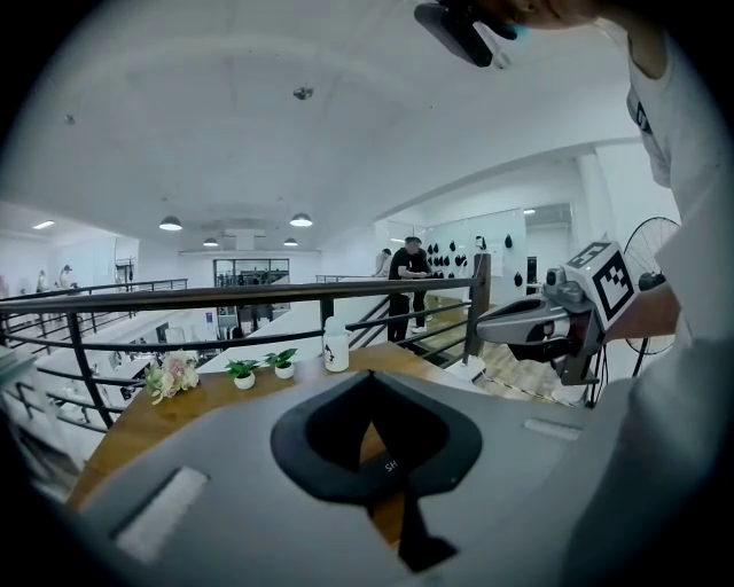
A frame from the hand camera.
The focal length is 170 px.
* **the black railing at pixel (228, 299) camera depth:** 54 cm.
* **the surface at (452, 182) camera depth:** 165 cm.
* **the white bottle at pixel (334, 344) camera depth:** 52 cm.
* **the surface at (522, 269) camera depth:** 243 cm.
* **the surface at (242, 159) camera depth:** 210 cm.
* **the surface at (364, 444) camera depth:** 27 cm.
